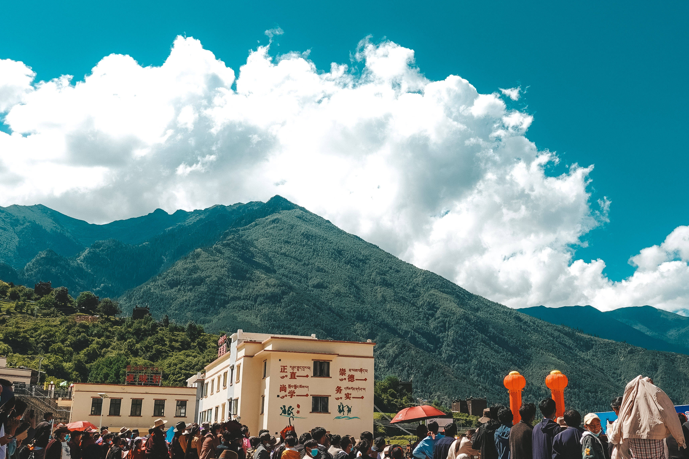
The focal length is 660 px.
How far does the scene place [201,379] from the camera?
60583 millimetres

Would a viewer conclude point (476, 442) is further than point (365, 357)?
No

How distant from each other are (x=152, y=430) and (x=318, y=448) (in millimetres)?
6031

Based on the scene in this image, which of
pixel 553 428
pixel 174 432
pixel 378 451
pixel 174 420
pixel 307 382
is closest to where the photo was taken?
pixel 553 428

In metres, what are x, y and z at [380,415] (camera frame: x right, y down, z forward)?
(3.82, 18.85, 66.57)

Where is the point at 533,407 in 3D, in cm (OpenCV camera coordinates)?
(267, 251, 905)

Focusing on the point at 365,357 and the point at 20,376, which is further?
the point at 20,376

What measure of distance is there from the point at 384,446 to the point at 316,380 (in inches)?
1300

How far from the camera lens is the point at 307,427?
144 ft

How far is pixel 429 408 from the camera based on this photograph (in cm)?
2472

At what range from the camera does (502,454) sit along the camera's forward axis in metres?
9.29

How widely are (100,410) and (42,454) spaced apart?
44277 mm

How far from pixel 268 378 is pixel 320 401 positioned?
3.88m

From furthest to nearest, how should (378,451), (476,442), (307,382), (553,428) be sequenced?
(307,382)
(378,451)
(476,442)
(553,428)

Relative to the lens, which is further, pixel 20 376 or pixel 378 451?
pixel 20 376

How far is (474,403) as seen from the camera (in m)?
68.7

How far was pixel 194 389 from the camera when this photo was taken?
6249 cm

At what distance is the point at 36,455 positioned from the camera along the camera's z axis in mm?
16984

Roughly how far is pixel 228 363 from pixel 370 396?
1156 centimetres

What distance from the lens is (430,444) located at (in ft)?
38.8

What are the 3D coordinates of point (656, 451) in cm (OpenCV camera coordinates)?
(333, 238, 672)

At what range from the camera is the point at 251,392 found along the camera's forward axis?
46.6m

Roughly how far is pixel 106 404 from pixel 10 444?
53236mm
